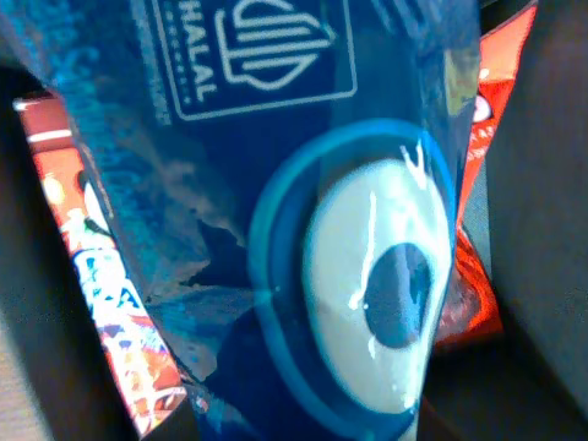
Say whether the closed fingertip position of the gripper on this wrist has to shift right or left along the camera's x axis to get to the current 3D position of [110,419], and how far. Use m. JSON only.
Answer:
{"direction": "left", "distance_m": 0.073}

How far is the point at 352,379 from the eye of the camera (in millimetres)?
53

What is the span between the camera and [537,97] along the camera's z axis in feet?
0.491

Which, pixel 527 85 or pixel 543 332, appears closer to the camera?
pixel 527 85

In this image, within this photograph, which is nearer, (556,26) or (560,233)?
(556,26)

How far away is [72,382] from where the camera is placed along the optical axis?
13.8 cm

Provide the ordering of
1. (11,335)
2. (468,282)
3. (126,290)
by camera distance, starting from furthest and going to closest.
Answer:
(468,282) → (126,290) → (11,335)

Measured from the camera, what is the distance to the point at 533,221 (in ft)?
0.551

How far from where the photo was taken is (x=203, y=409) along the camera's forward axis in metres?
0.061

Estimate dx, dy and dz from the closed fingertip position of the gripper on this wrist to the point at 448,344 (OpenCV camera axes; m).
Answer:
(0.075, 0.027, 0.098)

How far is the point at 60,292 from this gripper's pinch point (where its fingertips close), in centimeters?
9.5

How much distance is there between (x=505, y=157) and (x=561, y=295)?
0.211 feet

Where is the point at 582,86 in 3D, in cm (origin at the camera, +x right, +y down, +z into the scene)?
(9.6, -4.5, 12.9)

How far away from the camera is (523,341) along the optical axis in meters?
0.192

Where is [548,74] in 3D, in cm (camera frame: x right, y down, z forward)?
(9.3, -5.3, 14.1)

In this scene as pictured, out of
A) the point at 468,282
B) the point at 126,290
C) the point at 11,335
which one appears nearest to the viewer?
the point at 11,335

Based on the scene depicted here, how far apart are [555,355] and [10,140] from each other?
22.5cm

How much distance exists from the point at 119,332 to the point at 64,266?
0.031m

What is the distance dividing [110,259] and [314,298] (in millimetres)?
107

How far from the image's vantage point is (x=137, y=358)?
14.9 centimetres

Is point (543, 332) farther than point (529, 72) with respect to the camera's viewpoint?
Yes

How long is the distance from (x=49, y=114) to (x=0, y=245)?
42 millimetres

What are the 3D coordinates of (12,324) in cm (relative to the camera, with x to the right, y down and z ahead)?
(-8.3, 3.0, 11.7)

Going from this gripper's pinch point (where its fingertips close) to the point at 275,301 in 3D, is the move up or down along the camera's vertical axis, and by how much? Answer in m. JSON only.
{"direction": "up", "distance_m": 0.023}

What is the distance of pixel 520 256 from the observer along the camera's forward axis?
18.3 centimetres

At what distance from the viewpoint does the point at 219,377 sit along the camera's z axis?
0.054 meters

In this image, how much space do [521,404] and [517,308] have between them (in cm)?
4.4
